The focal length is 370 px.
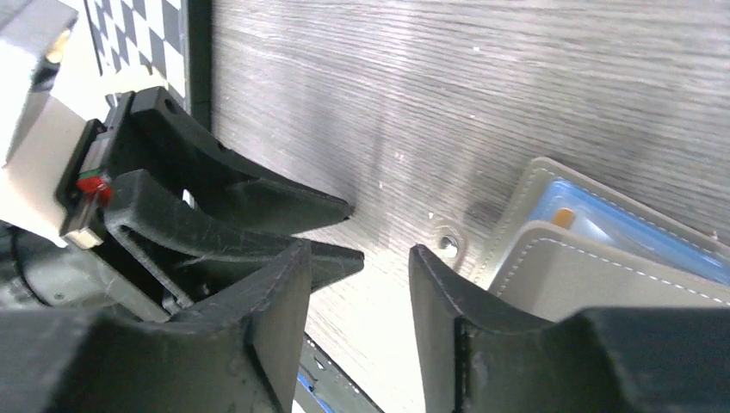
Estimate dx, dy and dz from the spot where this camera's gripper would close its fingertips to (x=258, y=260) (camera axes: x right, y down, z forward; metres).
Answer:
(-0.044, 0.006, 0.012)

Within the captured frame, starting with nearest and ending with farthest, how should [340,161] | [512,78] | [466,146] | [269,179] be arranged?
[512,78] → [466,146] → [269,179] → [340,161]

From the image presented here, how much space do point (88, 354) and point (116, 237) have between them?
10.5 cm

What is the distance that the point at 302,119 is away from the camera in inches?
9.35

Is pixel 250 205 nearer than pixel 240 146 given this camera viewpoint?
Yes

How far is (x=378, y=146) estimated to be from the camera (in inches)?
7.77

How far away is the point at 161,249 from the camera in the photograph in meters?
0.142

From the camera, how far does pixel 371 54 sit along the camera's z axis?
182 mm

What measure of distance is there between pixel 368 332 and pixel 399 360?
28mm

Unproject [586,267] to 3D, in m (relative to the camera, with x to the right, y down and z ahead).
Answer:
(0.079, 0.021, 0.133)

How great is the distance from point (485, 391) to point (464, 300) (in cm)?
2.6

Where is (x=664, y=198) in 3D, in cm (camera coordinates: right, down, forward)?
(9.3, -0.3, 11.5)

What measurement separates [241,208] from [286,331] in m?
0.116

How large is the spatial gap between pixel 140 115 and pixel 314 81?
0.096m

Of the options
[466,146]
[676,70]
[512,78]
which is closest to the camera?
[676,70]

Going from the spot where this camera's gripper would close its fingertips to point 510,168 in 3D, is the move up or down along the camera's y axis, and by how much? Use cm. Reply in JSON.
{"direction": "up", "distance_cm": 3.3}

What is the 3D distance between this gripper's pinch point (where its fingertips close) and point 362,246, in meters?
0.084

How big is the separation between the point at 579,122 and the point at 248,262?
5.64 inches

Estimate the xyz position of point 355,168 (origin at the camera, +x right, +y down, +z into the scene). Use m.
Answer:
(-0.006, -0.023, 0.216)

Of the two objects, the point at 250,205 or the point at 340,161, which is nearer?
the point at 250,205

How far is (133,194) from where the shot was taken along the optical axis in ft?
0.404

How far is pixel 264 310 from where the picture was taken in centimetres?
8.1

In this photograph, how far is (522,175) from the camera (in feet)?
0.477

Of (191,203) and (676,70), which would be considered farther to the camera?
(191,203)

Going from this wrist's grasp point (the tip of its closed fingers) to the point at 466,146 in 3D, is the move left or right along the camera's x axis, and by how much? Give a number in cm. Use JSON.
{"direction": "right", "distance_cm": 4.6}

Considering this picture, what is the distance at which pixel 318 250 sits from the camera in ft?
0.597

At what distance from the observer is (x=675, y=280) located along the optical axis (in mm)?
118
